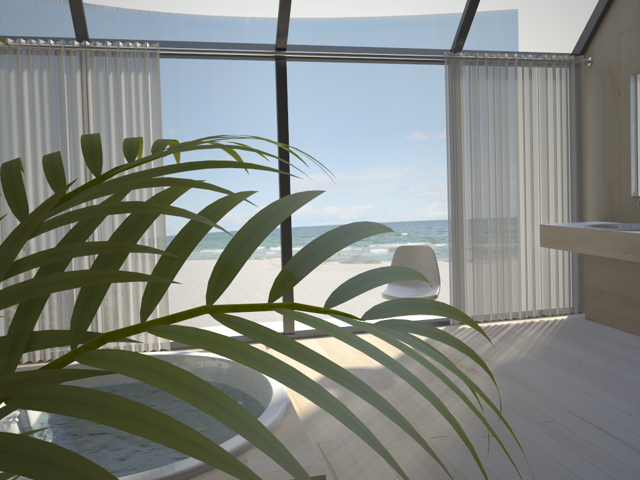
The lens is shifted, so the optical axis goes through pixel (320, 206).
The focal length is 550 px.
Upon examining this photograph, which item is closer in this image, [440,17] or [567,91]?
[567,91]

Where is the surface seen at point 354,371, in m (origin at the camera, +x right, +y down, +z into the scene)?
(0.21, 0.99, 3.31)

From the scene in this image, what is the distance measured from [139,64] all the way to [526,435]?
314 cm

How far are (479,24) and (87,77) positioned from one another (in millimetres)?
12601

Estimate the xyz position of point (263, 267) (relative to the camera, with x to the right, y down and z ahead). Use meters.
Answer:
(-1.47, 1.57, 14.34)

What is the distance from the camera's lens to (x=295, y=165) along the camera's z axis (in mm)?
14385

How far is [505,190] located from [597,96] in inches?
41.6

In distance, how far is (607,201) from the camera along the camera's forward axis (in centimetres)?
431

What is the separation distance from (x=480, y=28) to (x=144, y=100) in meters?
12.4

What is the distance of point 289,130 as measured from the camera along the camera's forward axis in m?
14.3

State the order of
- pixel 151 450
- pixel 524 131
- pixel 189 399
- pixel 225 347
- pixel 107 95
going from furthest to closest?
pixel 524 131 → pixel 107 95 → pixel 151 450 → pixel 225 347 → pixel 189 399

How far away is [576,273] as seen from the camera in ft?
14.6

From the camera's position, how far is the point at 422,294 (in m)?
3.66

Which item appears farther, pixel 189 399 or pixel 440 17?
pixel 440 17

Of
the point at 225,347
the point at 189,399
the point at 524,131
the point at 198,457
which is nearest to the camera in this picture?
the point at 198,457

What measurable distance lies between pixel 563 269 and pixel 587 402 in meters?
1.85

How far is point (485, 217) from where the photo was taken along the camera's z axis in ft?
14.1

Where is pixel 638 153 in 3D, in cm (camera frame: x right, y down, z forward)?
(229, -38, 397)

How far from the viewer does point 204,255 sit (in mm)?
13983

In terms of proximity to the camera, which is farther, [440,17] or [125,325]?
[440,17]

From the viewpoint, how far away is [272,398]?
250 cm

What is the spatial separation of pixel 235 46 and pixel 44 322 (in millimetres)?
2255

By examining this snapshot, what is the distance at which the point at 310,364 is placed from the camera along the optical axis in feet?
0.98
